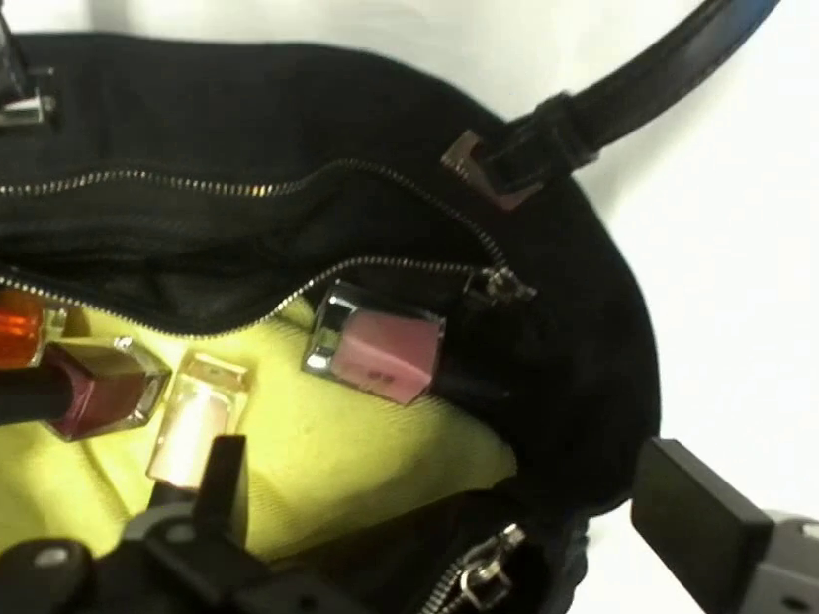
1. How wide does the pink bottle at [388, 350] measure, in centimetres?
4.5 centimetres
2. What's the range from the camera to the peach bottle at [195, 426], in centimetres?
25.5 centimetres
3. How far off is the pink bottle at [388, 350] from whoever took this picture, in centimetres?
24.6 centimetres
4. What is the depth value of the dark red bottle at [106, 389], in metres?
0.243 metres
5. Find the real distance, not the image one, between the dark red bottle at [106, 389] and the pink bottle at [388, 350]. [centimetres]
9.6 centimetres
